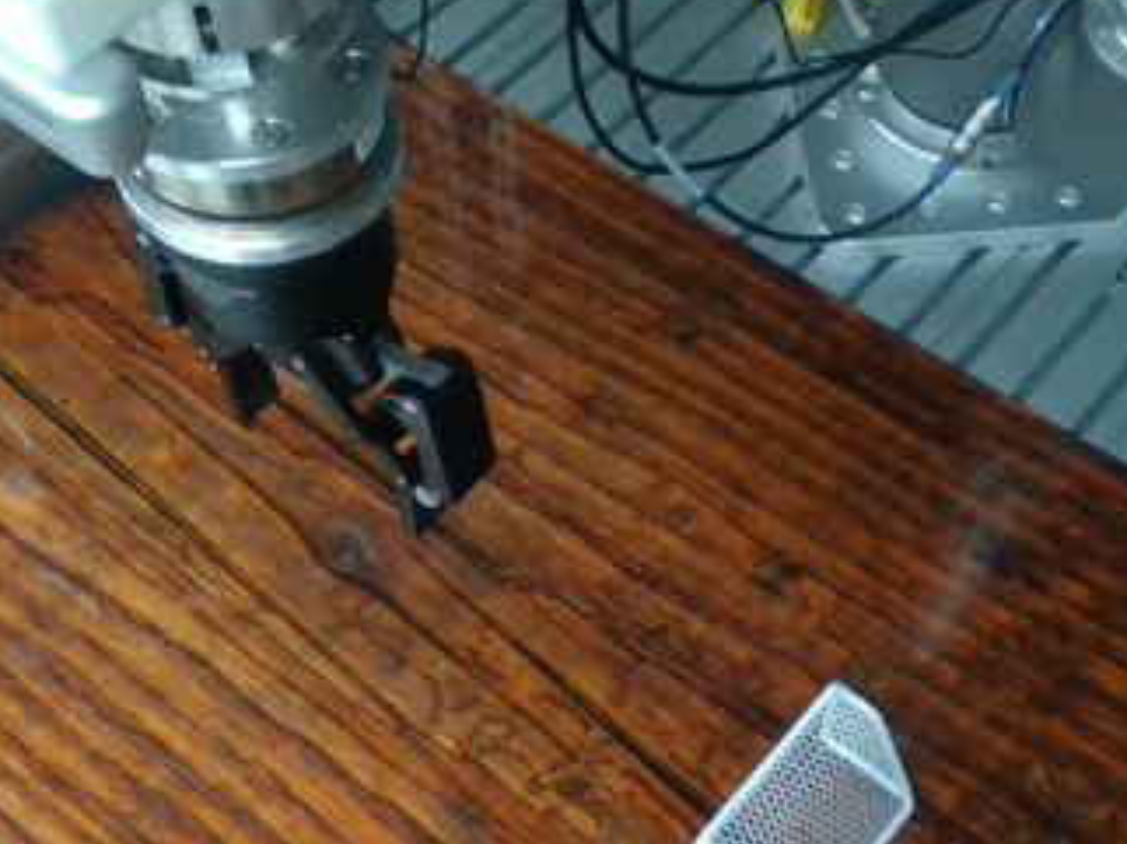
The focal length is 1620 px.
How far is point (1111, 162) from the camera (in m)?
0.890
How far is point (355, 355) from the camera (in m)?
0.548
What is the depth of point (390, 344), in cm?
55.1
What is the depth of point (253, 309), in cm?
51.7
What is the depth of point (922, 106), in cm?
99.0
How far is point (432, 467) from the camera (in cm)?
56.7
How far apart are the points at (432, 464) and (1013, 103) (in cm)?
51.8
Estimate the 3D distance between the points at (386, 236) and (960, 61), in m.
0.528
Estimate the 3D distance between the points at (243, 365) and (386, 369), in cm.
10.9
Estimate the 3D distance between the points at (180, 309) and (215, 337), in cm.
3.1
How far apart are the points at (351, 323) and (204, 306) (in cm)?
4.7
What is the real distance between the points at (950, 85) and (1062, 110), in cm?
8.9
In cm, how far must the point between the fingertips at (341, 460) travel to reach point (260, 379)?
4.6
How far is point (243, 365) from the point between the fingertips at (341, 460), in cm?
5.3
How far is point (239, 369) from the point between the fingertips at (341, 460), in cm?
5.3
